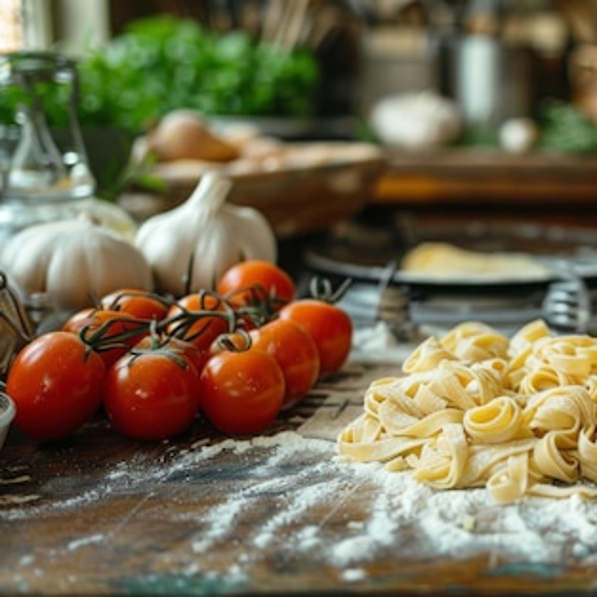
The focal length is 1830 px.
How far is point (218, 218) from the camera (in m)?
1.235
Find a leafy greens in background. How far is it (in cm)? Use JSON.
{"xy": [191, 75], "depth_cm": 198.5}
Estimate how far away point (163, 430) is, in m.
1.037
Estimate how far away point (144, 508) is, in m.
0.959
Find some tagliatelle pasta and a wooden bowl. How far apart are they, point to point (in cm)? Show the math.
Tagliatelle pasta: at (575, 416), depth ≈ 100.6 cm
Wooden bowl: at (281, 184), depth ≈ 142.2 cm
Offset across the image ≈ 27.5 cm
Depth offset = 142.2 − 100.6 = 41.6 cm
Straight-line distance = √(offset across the image² + depth offset²) = √(27.5² + 41.6²) = 49.9 cm
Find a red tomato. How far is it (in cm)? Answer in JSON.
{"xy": [54, 386], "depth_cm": 101.7}
